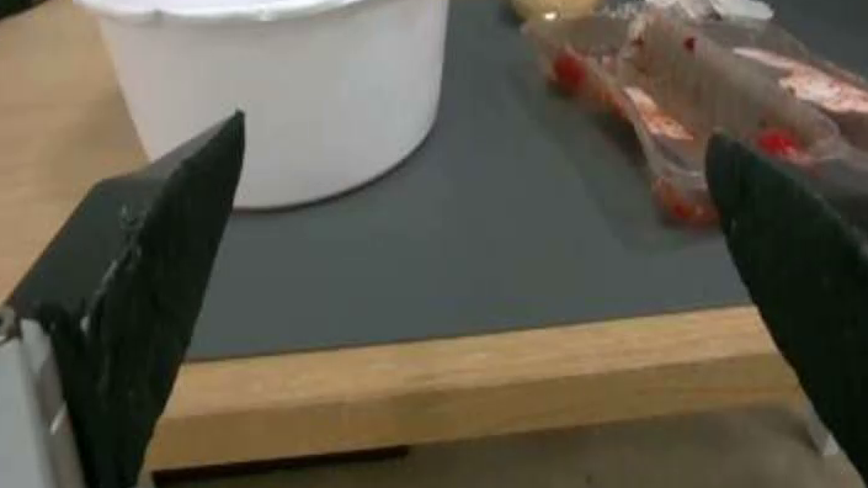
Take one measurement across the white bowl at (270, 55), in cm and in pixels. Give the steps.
Real size ≈ 17.7 cm
Edge pixels: (120, 83), (446, 24)
Size in pixels = √((446 - 120)² + (83 - 24)²) = 331 px
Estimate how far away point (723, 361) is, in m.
0.24
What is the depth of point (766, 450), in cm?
120.6
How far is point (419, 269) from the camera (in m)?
0.29
